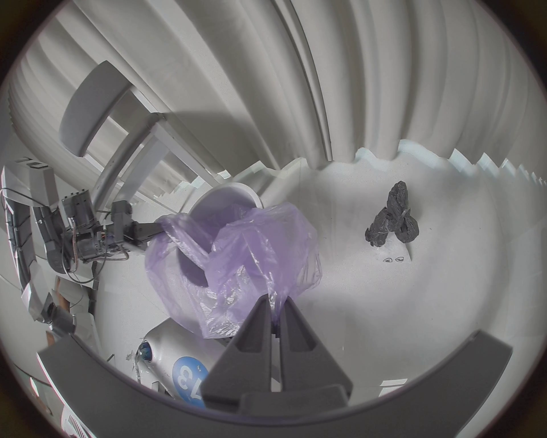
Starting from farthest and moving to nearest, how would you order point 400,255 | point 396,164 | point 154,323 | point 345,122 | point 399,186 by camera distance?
point 154,323 > point 396,164 > point 345,122 > point 400,255 > point 399,186

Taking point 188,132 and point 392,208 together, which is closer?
point 392,208

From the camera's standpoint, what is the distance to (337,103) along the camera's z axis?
29.9 cm

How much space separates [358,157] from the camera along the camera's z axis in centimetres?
50.1

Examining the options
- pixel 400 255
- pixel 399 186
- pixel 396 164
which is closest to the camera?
pixel 399 186

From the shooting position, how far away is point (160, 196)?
972mm

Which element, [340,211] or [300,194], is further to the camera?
[300,194]

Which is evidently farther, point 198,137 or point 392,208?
point 198,137

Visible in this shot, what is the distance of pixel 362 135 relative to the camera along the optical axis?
1.372 ft

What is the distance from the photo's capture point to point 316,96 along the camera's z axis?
0.984 feet

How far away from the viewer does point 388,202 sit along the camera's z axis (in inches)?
10.50

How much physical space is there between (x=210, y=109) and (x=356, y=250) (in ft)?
2.112

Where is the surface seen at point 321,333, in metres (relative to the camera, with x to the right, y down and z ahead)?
(0.124, 0.295, 0.313)

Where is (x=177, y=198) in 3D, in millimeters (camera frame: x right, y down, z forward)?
(-632, -139, 856)

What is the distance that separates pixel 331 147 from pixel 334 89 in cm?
20.0

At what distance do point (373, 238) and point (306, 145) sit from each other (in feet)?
1.089

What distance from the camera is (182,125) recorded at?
41.9 cm

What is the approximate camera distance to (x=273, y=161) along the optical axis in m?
0.544

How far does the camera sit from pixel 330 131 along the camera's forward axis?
39.0 centimetres

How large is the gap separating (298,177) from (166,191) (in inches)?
35.09

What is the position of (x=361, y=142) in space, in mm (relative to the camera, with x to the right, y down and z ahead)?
(322, -279, 451)

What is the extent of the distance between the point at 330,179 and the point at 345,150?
0.388ft
